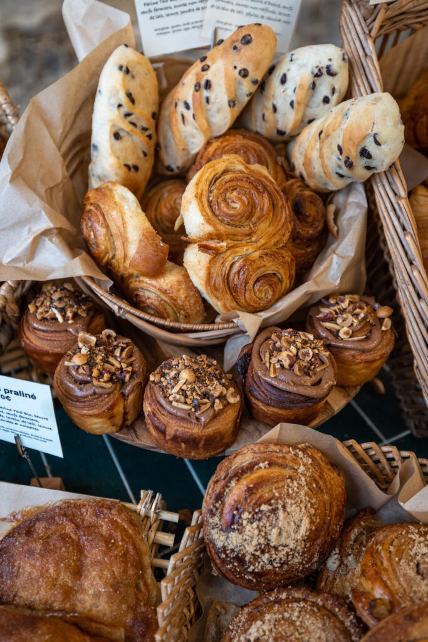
Along whichever side is longest, how long is the spiral pastry @ (x=237, y=236)?
=> 0.133 m
Width across the spiral pastry @ (x=237, y=236), please.
=> 0.092 m
I need the width of the chocolate chip bread roll @ (x=125, y=121).
=> 0.057 m
What's the actual width across the baked golden crust @ (x=272, y=513)?
=> 0.109 m
